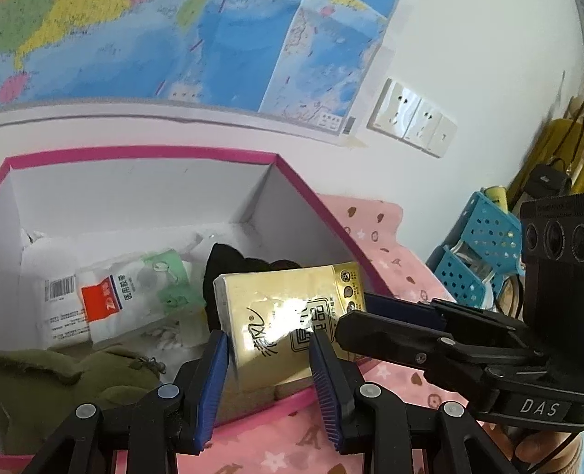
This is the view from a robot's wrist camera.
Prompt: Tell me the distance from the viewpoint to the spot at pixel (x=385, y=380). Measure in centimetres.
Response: About 26.3 cm from the camera.

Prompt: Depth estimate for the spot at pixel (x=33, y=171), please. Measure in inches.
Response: Its depth is about 6.8 in.

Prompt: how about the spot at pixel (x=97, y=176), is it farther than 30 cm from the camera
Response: No

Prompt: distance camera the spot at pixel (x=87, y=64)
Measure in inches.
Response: Depth: 6.8 in.

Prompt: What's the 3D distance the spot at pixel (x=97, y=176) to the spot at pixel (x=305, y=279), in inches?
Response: Somewhere around 8.8 in.

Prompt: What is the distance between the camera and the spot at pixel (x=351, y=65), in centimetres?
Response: Somewhere near 31.2 cm.

